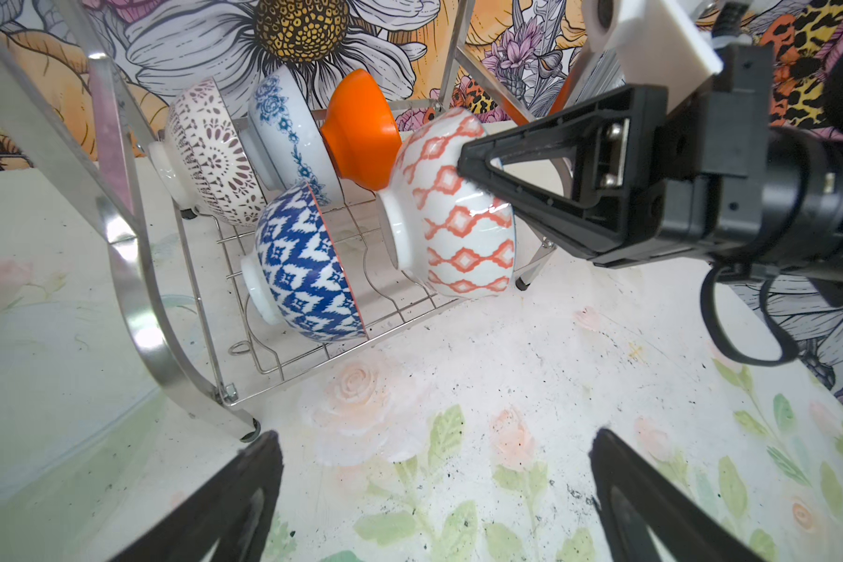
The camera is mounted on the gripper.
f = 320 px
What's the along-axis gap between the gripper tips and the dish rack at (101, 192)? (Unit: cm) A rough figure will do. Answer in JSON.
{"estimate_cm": 7}
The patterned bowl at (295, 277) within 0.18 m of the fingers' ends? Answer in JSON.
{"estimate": true}
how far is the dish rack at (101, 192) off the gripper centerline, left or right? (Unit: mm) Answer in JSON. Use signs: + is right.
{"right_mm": -142}
